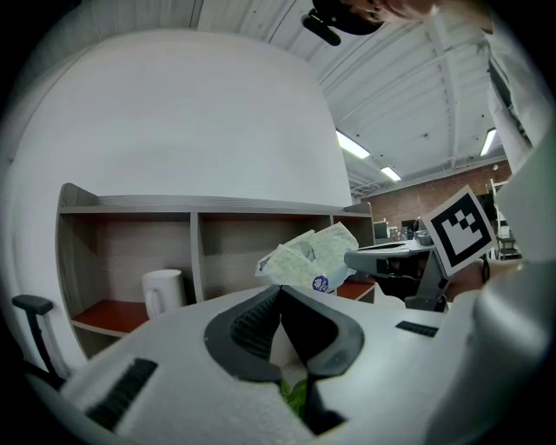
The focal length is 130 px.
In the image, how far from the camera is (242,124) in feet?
1.22

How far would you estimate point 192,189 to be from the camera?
0.29m

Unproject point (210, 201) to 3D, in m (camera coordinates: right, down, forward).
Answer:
(-0.162, -0.050, 0.291)

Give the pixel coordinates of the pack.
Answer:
[306,262]

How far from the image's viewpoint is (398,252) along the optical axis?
11.9 cm

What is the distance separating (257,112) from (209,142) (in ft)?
0.78

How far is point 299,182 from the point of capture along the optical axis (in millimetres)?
449

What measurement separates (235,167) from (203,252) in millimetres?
243

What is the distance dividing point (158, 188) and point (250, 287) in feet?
1.15

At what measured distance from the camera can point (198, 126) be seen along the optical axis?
0.993ft

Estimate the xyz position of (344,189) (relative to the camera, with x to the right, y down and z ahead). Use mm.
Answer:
(316, -158, 582)

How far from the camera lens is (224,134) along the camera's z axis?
34.0 centimetres

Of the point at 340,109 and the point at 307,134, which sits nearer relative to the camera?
the point at 307,134

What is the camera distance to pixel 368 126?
1.61 metres

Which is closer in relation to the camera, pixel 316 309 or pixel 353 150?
pixel 316 309

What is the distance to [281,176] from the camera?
1.368ft

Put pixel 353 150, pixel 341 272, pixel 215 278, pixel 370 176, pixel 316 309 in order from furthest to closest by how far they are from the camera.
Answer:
pixel 370 176 → pixel 353 150 → pixel 215 278 → pixel 341 272 → pixel 316 309

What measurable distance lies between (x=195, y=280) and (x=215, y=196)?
0.20 metres
